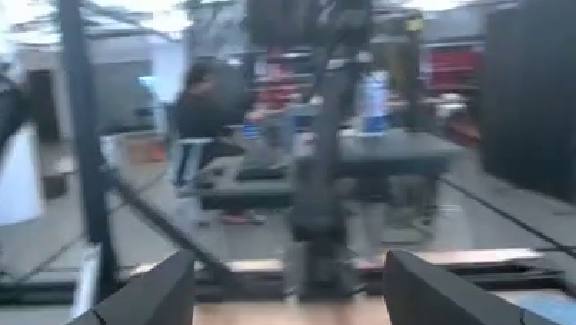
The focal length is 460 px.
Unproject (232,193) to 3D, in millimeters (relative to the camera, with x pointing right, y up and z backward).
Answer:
(-163, -91, -1319)

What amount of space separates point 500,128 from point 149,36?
136.69 inches

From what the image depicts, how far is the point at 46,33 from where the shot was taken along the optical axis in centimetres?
428.0

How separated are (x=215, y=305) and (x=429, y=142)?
38.75 inches

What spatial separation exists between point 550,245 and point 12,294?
130.72 inches

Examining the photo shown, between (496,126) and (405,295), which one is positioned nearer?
(405,295)

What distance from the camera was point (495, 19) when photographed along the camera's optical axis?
444.5 cm

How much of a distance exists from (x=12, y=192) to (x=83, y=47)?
13.145ft

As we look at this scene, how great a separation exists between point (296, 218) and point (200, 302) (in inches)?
8.67

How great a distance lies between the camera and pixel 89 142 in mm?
711

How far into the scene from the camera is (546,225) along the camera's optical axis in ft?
11.77

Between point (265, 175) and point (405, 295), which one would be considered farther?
point (265, 175)

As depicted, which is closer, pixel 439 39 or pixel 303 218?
pixel 303 218

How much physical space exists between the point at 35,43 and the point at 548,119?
461.8 centimetres

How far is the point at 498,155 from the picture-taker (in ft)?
15.13

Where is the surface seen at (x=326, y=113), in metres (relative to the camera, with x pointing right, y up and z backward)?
(0.061, 0.080, -0.784)

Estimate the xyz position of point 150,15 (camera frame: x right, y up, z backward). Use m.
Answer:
(-1.342, 1.427, -4.463)

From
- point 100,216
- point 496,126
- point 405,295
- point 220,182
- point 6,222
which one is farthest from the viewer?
point 496,126

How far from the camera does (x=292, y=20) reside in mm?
456

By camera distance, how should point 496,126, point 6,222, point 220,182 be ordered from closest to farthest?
point 220,182, point 6,222, point 496,126

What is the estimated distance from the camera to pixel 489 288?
771 mm

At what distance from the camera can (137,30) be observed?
4464mm

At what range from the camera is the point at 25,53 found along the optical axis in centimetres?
422.2
